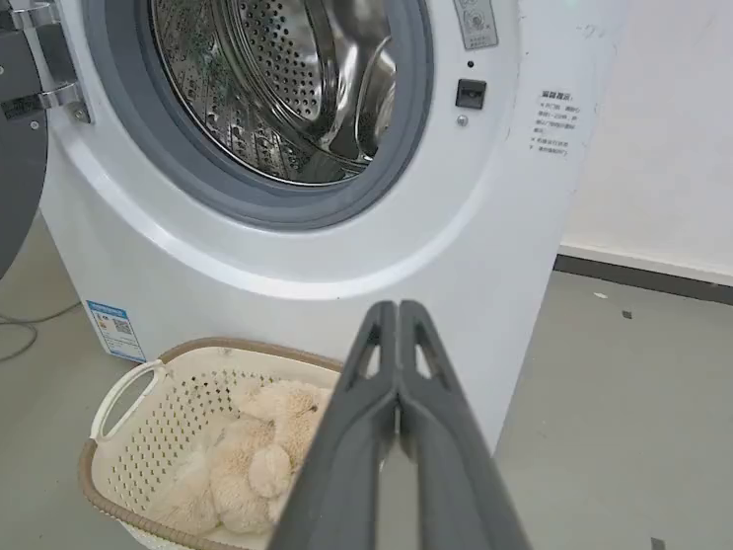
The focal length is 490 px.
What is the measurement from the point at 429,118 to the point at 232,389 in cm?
44.7

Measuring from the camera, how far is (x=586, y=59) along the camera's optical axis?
334 millimetres

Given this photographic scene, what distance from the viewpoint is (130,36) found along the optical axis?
0.496m

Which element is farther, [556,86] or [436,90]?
[436,90]

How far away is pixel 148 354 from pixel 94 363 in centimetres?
14.4

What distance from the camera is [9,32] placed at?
1.462 feet

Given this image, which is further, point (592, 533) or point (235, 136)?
point (235, 136)

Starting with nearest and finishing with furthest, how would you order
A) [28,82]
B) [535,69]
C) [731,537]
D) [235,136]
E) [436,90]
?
[535,69]
[436,90]
[28,82]
[731,537]
[235,136]

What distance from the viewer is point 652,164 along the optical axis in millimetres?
827

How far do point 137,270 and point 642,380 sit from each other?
0.789 m

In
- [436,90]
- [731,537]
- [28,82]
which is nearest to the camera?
[436,90]

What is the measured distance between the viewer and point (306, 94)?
0.849 metres

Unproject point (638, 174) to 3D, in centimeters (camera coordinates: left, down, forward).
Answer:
(-48.7, -18.0, 84.4)

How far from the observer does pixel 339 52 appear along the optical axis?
788 mm

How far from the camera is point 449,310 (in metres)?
0.501

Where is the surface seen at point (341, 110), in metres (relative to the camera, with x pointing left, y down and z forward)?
(0.042, -0.283, 0.843)

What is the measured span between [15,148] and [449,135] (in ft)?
1.370

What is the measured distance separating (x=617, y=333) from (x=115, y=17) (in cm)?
88.0

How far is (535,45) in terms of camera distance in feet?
1.116

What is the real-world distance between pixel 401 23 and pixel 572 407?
614mm

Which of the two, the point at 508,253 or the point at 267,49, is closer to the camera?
the point at 508,253

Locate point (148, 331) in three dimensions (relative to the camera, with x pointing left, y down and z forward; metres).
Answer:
(0.312, 0.081, 0.701)

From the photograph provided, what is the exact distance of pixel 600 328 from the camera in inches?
34.63
